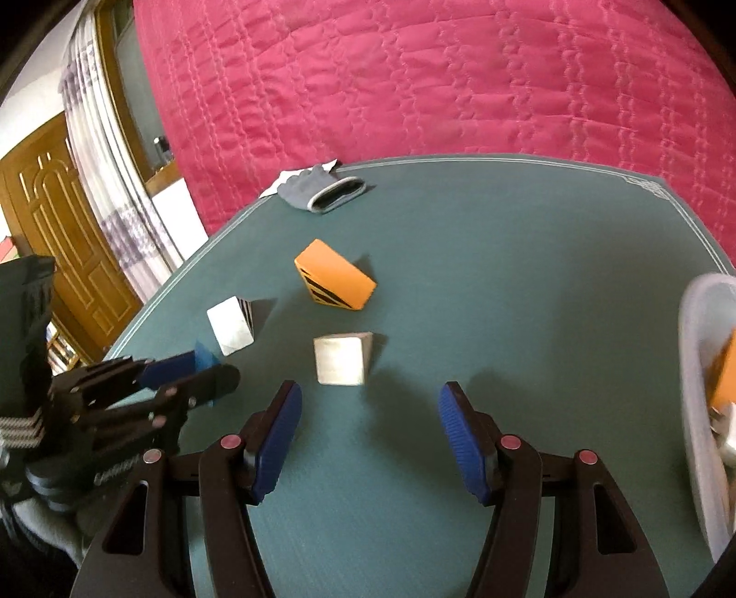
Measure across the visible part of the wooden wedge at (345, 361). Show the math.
Actual size ≈ 3.1 cm
Edges: (344, 333), (347, 386)
Size in the image = √((347 − 344)² + (386 − 333)²) = 53 px
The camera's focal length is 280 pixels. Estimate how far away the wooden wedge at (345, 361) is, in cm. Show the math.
Distance = focal length × actual size ÷ size in the image = 280 × 3.1 ÷ 53 = 16.4 cm
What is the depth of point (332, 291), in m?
0.20
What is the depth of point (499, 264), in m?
0.20
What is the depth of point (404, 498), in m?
0.11
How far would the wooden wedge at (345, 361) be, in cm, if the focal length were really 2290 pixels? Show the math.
Distance = focal length × actual size ÷ size in the image = 2290 × 3.1 ÷ 53 = 133.9 cm
